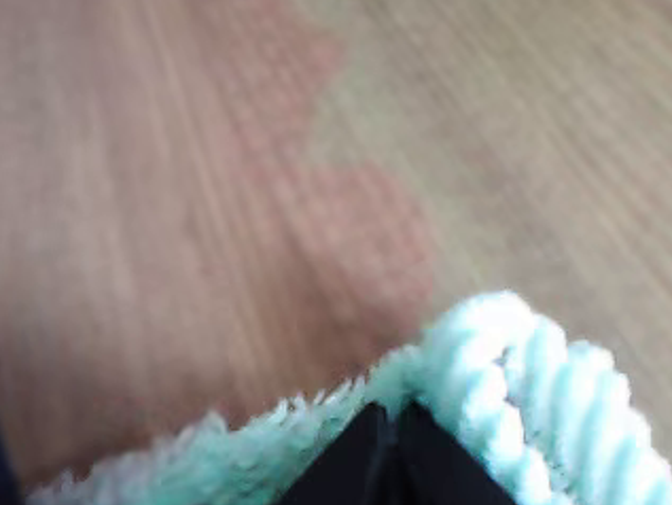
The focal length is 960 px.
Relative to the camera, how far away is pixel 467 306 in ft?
0.409

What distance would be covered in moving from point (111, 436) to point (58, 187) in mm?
46

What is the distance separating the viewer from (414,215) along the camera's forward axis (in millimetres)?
159

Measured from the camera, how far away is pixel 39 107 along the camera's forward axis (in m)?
0.174

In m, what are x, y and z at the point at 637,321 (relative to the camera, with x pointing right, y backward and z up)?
(0.047, -0.147, -0.011)

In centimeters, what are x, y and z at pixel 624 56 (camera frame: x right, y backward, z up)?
(5.3, -17.4, 3.6)

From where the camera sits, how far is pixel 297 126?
169 mm

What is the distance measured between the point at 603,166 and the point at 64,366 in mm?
93

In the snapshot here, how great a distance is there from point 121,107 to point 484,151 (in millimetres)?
65

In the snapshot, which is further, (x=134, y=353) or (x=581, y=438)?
(x=134, y=353)

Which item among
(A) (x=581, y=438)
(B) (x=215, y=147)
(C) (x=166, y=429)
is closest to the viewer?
(A) (x=581, y=438)

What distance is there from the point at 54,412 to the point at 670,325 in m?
0.094

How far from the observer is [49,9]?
7.32 inches

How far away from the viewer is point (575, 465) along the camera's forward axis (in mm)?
115

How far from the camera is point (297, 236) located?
15.8 cm

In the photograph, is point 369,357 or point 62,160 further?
point 62,160

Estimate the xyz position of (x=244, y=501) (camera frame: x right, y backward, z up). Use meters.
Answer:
(-0.012, -0.127, -0.033)

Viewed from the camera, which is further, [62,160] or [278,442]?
[62,160]

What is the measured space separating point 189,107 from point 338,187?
1.26 inches

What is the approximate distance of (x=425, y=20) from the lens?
0.181m

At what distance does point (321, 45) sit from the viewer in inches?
7.02

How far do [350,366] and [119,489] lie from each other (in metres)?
0.038

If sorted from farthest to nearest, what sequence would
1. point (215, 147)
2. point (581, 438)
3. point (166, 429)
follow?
point (215, 147) > point (166, 429) > point (581, 438)
